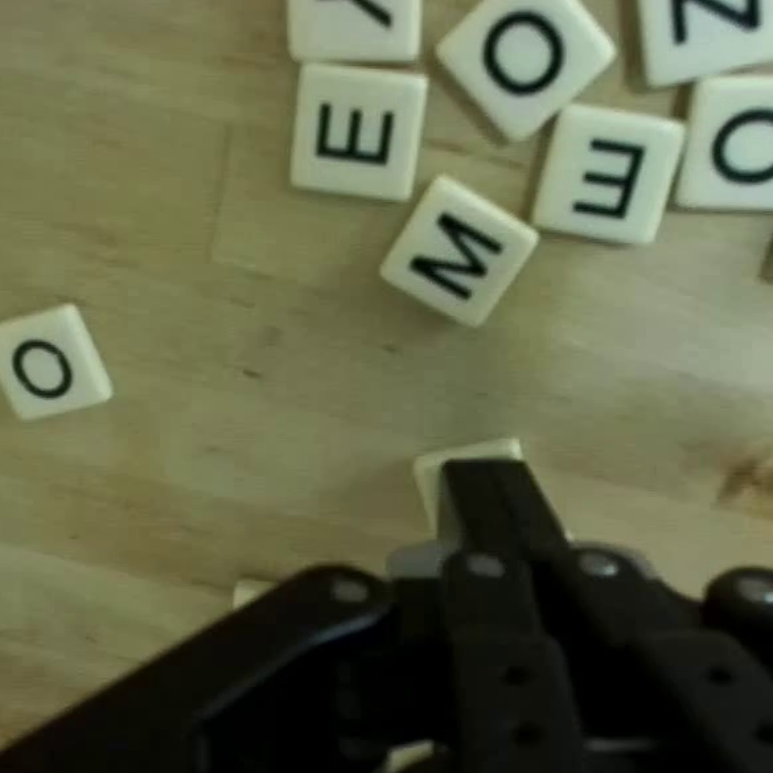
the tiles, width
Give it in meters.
0.019
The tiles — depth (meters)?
0.146
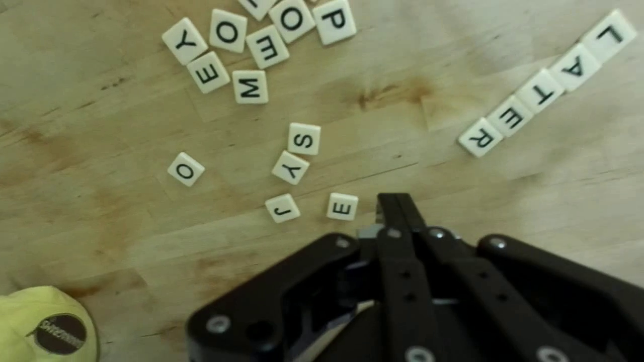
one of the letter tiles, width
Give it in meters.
0.019
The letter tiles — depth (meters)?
0.228
